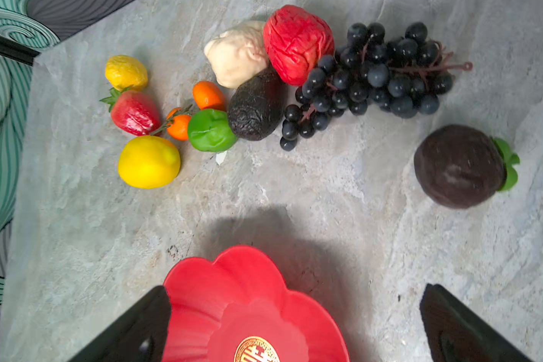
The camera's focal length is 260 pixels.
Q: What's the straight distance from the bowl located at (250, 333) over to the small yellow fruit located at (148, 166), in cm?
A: 22.1
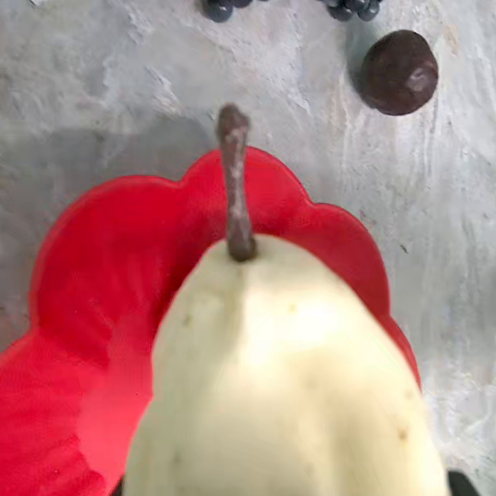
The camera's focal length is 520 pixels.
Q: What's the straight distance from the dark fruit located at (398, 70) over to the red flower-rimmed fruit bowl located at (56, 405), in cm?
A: 30.5
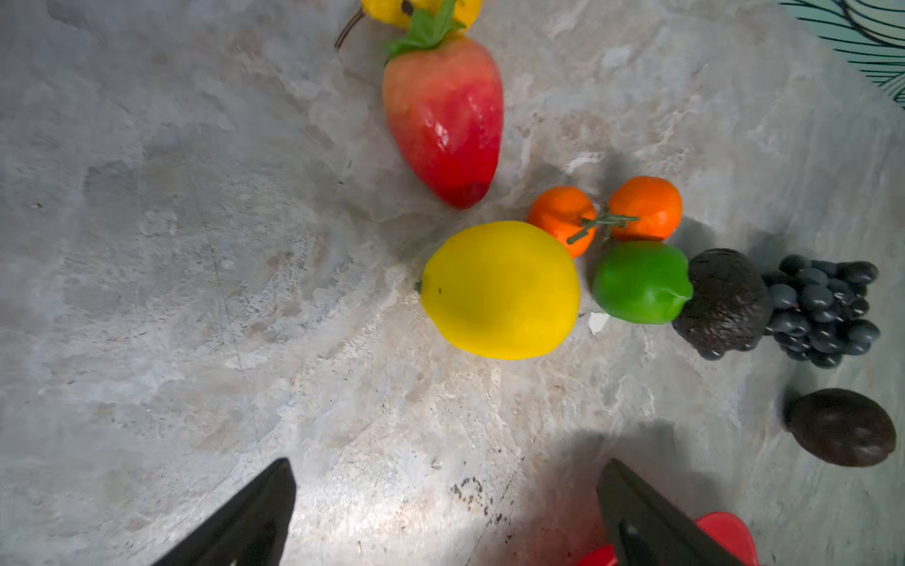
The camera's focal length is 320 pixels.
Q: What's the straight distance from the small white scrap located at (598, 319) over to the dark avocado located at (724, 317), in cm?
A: 7.2
